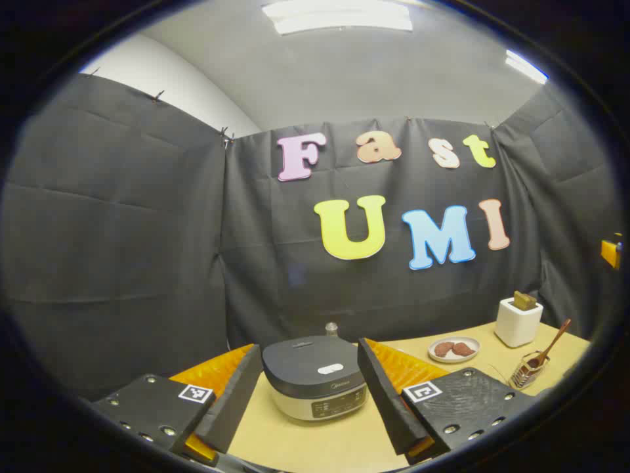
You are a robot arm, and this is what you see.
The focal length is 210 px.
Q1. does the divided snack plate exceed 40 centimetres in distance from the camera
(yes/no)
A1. I can't see the divided snack plate here.

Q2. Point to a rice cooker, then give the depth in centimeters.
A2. (x=315, y=378), 27.1 centimetres

